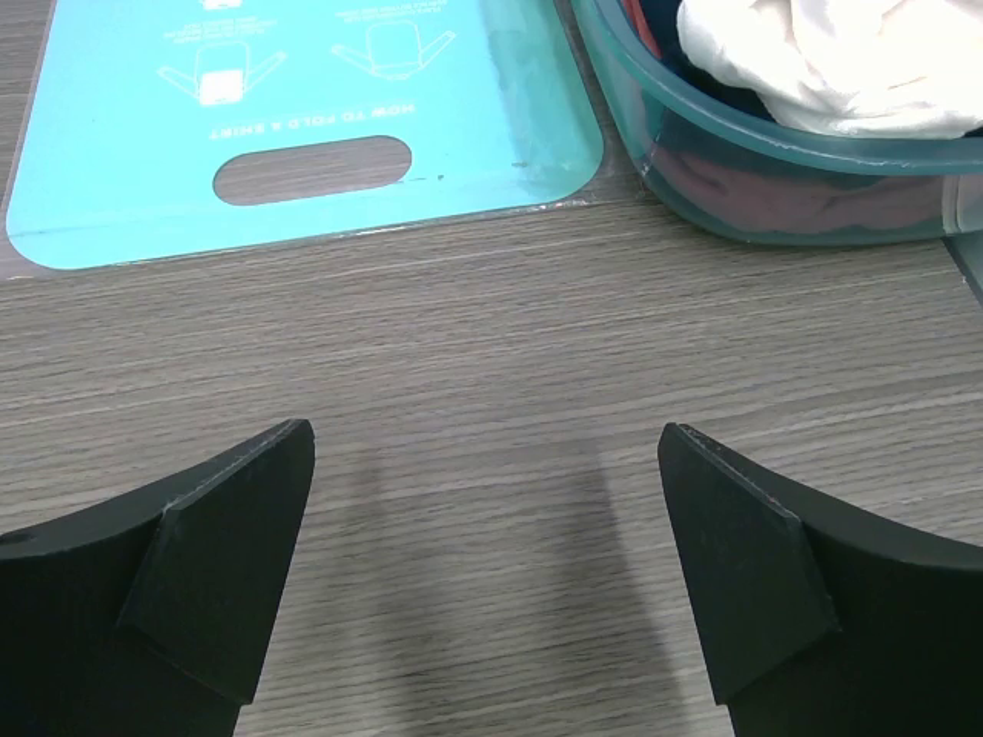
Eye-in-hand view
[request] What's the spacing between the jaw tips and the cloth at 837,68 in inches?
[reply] 5.0 inches
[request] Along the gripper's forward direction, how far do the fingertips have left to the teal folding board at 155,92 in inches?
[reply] 7.7 inches
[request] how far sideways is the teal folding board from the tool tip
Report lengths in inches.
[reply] 6.2 inches to the left
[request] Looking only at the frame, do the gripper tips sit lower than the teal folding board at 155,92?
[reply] yes
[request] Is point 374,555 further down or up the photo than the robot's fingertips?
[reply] down
